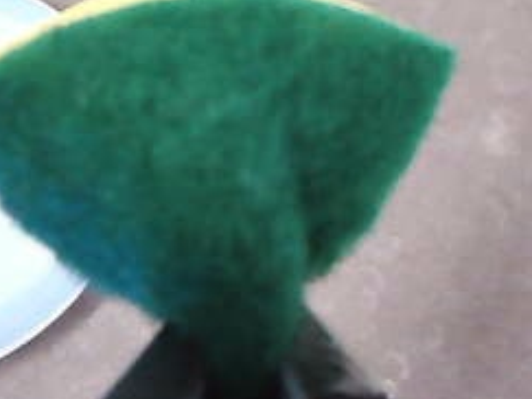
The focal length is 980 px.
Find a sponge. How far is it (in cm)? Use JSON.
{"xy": [195, 134], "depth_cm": 10.1}
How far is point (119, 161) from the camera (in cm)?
10.2
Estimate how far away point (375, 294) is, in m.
0.429
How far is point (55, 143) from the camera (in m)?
0.103
